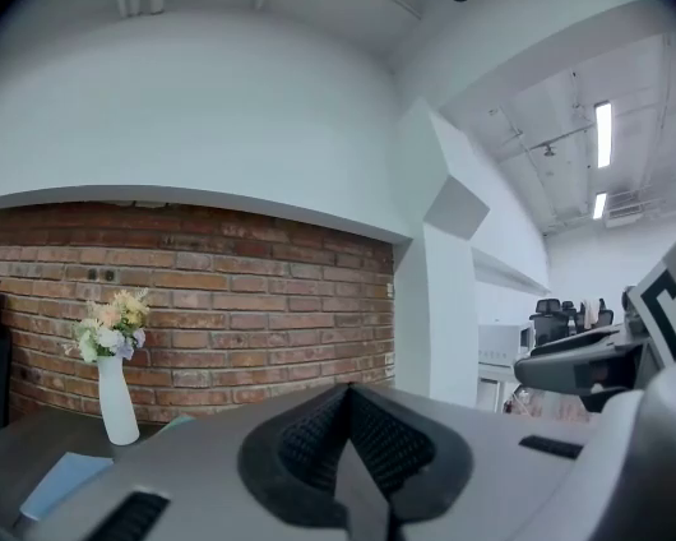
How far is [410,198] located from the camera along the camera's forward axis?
0.735 metres

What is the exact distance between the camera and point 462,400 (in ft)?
2.052

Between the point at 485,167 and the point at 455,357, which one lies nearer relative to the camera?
the point at 455,357

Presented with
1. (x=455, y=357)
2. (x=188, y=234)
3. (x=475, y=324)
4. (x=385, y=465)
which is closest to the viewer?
(x=385, y=465)

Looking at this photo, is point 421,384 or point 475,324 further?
point 475,324

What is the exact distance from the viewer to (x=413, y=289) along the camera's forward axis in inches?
27.23

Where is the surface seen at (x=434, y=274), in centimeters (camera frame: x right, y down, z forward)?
(35.1, 1.1, 66.0)

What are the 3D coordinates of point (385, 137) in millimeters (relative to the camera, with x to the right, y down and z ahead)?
(205, -596, 768)

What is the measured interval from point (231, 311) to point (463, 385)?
924 mm

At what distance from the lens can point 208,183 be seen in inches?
15.94

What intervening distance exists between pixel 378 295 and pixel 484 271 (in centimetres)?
109.3

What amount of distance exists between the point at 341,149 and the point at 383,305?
59.4 cm

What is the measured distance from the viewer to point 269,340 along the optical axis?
0.523 m

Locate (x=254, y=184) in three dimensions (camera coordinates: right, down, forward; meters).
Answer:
(-0.212, -0.223, 0.460)

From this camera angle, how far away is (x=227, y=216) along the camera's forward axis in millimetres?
532

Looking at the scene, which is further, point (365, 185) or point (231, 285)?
point (365, 185)

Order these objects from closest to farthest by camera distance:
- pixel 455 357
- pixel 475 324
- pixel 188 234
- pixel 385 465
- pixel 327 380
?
pixel 385 465 < pixel 188 234 < pixel 327 380 < pixel 455 357 < pixel 475 324

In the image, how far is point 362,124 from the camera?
0.712 meters

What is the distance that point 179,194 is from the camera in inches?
15.52

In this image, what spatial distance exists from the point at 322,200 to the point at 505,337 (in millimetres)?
1081

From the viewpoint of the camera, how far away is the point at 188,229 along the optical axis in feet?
1.550

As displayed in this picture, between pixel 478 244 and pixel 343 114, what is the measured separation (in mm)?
956

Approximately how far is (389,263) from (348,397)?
740mm
